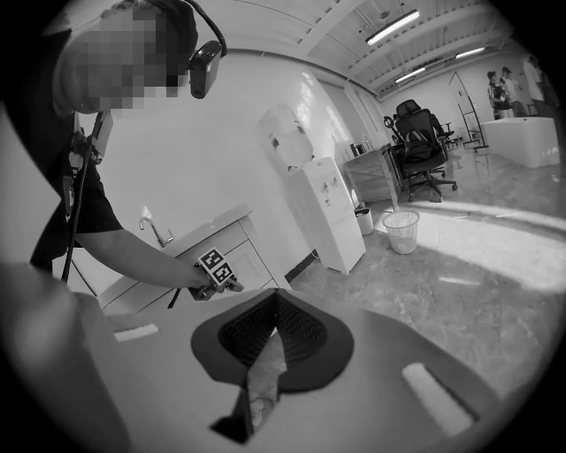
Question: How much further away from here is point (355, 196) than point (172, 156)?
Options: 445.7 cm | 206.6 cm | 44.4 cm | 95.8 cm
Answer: 95.8 cm

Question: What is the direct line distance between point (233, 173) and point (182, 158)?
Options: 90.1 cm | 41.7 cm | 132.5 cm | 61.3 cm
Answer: 41.7 cm

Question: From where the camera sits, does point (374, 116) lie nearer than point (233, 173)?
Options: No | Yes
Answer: No

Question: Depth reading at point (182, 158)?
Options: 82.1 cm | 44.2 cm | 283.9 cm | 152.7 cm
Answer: 82.1 cm

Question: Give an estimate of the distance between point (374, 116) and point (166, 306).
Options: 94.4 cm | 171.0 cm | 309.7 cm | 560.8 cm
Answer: 560.8 cm

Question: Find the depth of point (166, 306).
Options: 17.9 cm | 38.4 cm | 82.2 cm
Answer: 38.4 cm

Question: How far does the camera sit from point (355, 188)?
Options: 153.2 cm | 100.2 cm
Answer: 153.2 cm

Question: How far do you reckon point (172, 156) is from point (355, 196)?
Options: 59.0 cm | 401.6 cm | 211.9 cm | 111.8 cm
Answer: 211.9 cm

